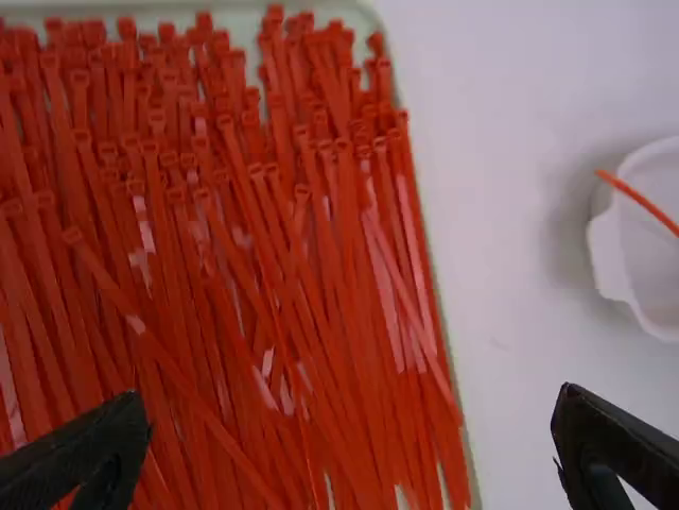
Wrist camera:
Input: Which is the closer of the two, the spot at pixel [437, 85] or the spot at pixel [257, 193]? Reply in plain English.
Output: The spot at pixel [257, 193] is closer.
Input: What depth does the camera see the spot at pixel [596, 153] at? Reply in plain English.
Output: It's roughly 324 millimeters from the lens.
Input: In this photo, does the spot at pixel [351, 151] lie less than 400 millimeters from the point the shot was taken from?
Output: yes
